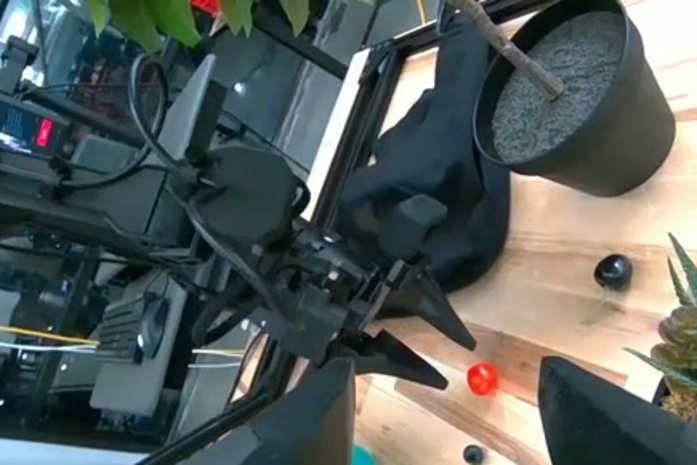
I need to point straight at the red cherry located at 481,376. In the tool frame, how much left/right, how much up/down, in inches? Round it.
2 inches right, then 6 inches down.
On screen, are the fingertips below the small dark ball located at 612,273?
Yes.
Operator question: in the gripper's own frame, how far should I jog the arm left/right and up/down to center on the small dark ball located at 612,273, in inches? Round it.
5 inches right, then 2 inches down.
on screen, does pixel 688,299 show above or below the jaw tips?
Above.
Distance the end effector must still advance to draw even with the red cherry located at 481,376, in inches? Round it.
10 inches.
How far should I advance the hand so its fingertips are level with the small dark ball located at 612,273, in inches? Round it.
9 inches.
